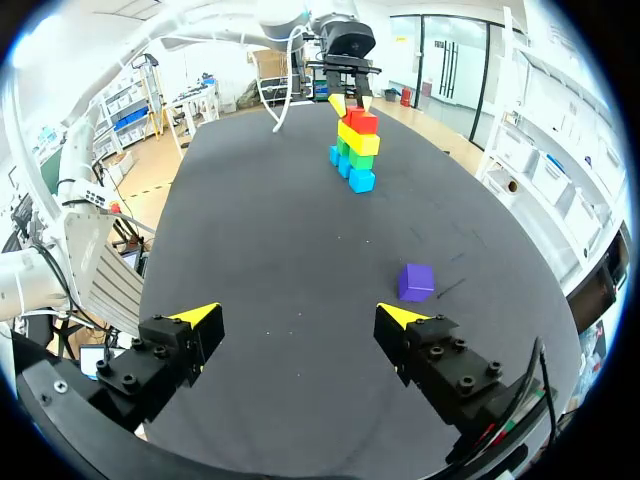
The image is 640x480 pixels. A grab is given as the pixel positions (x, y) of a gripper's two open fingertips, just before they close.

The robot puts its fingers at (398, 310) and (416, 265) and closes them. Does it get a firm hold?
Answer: Yes

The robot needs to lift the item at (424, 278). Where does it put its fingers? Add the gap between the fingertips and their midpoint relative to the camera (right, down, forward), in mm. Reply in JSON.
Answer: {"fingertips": [[404, 264], [409, 313]], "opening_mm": 61, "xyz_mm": [108, 59, 206]}

